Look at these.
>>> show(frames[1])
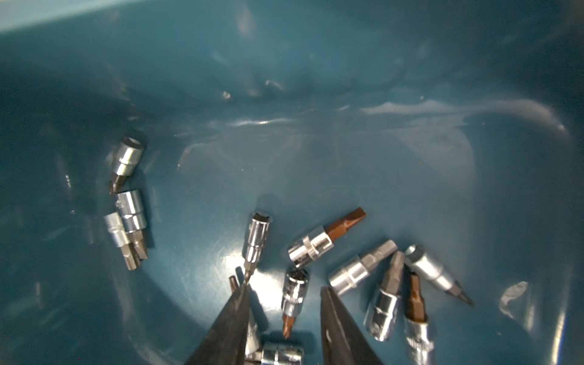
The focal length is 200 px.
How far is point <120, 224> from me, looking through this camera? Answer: about 4.6 in
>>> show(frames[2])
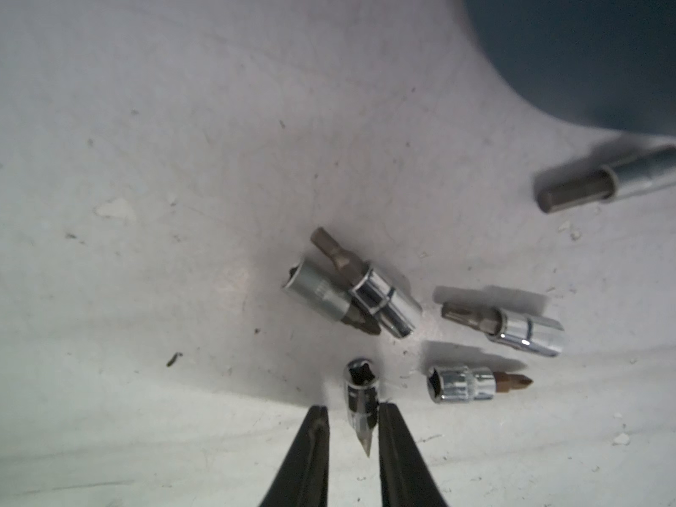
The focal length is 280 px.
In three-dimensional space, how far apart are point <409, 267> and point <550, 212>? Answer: about 1.6 in
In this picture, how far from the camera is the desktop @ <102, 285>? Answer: about 3.1 in
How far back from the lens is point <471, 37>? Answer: about 2.5 in
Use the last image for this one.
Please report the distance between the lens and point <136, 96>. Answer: about 2.4 in
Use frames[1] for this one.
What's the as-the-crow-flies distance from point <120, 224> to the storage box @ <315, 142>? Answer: about 4.6 in
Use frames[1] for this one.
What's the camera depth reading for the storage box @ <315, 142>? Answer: about 3.8 in
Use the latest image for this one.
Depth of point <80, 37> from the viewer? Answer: about 2.3 in
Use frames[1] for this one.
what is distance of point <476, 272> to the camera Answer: about 3.6 in
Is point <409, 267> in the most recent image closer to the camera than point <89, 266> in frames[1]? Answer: yes
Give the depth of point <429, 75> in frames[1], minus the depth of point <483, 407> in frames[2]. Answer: -1.3 in
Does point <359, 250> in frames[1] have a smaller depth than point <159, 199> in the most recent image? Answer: no
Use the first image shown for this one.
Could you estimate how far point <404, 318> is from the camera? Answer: about 3.8 in
